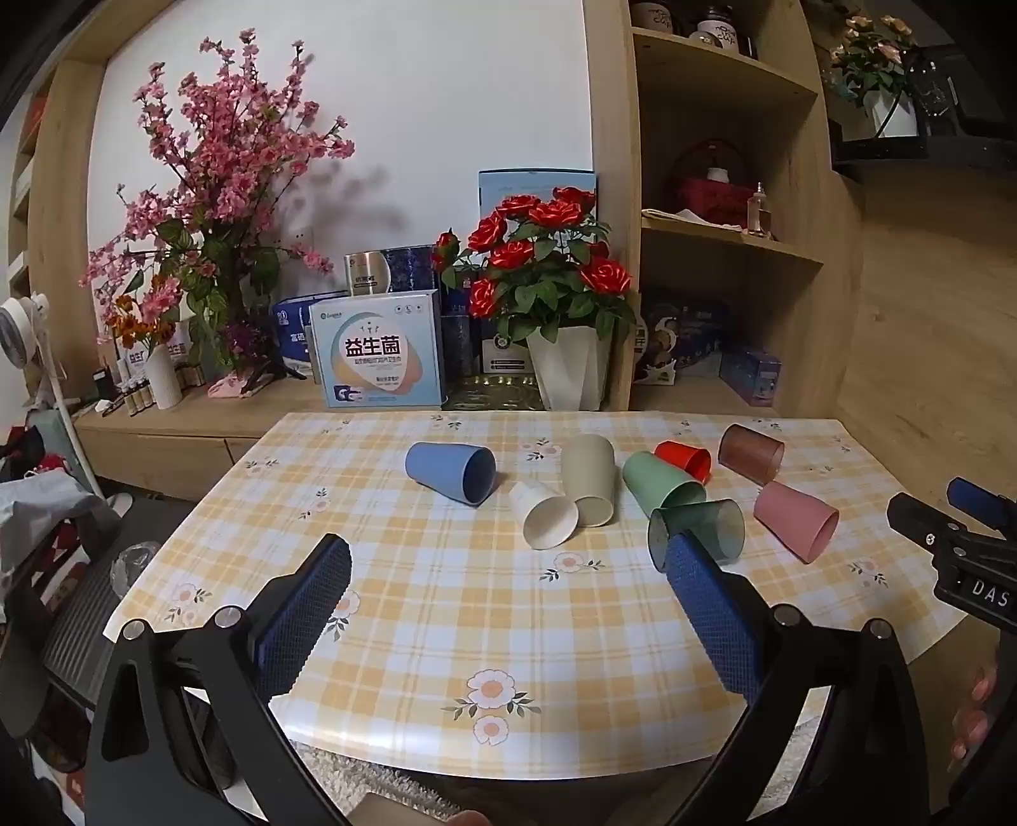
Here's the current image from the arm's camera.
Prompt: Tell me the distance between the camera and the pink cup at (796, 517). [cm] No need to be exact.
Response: 35

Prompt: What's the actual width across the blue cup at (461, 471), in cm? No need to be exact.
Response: 7

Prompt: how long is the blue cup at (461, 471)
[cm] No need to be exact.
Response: 12

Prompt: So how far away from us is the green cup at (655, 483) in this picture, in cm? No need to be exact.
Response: 43

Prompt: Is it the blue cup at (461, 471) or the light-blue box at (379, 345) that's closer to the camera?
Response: blue cup

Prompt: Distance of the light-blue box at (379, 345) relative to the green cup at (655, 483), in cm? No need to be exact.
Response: 59

